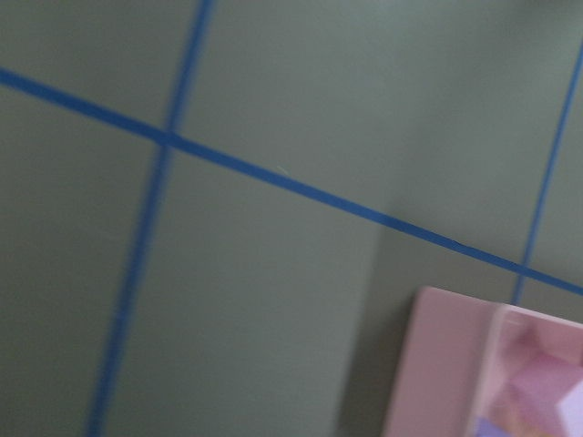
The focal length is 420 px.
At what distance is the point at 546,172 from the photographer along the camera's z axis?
1.560ft

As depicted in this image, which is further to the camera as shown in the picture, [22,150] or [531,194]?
[531,194]

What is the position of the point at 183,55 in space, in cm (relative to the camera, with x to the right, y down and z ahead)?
(-8.2, -12.6, 32.2)

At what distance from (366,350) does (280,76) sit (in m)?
0.266

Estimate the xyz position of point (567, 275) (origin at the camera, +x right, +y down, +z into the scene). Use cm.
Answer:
(33.0, 6.6, 50.5)

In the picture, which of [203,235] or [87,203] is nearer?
[87,203]

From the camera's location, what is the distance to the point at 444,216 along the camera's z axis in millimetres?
430

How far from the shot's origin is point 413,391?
407 mm

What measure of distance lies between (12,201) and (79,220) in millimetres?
44

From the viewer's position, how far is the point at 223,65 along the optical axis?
1.096 feet

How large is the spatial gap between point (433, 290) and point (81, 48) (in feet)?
1.204

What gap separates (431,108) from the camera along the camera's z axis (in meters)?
0.410

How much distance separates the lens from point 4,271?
0.963 ft

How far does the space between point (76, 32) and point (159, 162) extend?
0.343ft

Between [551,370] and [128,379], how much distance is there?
1.460ft

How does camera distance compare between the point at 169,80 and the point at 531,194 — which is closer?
the point at 169,80

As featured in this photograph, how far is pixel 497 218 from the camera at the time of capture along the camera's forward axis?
17.97 inches

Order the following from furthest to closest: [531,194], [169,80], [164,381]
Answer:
[531,194] → [164,381] → [169,80]

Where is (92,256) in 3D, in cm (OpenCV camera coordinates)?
(-14.8, 2.7, 31.3)

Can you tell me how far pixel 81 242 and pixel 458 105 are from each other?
0.364m

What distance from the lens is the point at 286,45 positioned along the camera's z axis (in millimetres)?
351

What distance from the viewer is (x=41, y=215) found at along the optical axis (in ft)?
0.979

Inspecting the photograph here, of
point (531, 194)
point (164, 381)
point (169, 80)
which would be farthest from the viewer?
point (531, 194)
